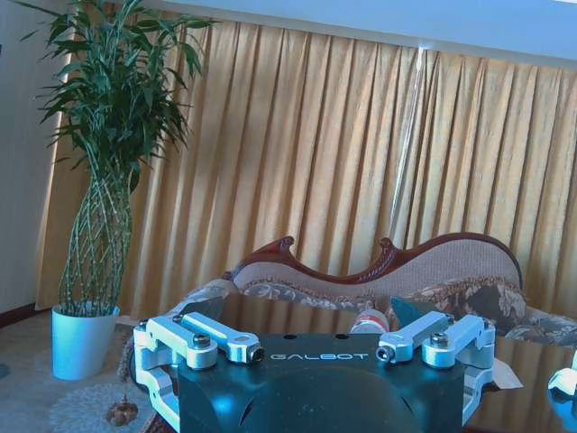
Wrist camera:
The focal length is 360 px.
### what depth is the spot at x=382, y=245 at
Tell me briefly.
From the lens, the spot at x=382, y=245 is about 6.8 ft away.

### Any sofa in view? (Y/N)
Y.

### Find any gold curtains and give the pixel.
x=361, y=162

